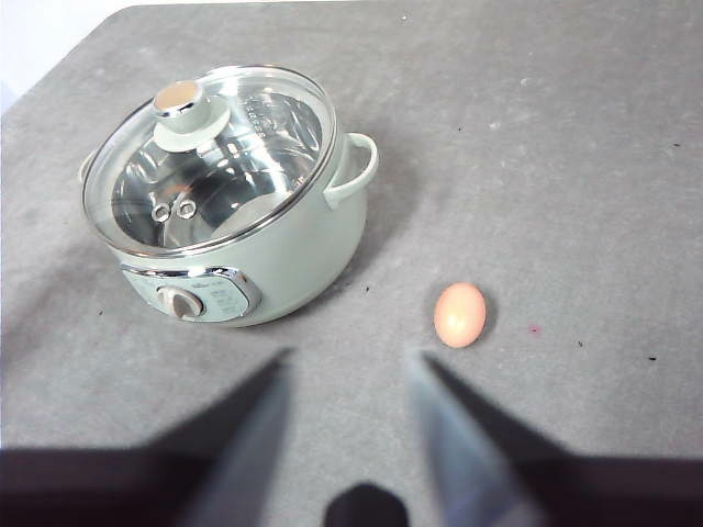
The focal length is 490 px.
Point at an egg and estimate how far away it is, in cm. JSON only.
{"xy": [459, 307], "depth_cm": 41.3}
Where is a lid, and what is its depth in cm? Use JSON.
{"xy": [227, 145], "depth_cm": 51.5}
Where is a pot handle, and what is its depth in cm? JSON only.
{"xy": [335, 194], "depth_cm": 40.9}
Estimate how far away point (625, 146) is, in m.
0.52
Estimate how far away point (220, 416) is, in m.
0.09
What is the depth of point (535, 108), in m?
0.58
